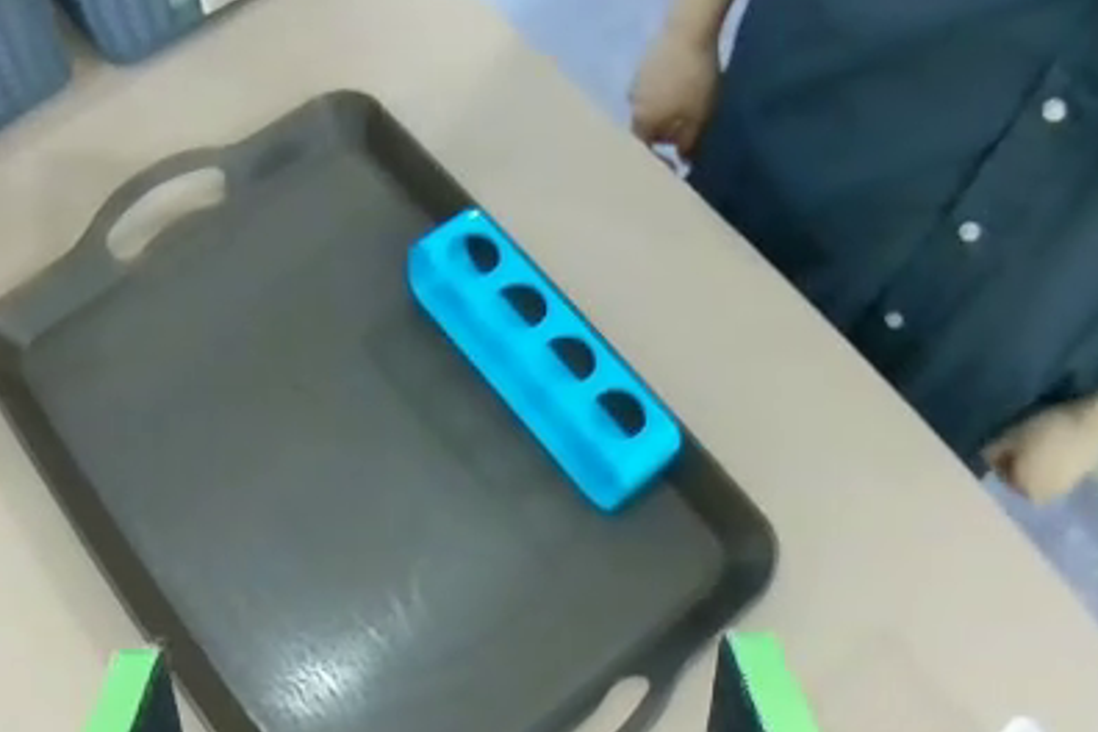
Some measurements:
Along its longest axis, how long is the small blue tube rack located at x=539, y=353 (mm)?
171 millimetres.
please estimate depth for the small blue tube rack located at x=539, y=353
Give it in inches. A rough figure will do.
I'd say 20 inches.
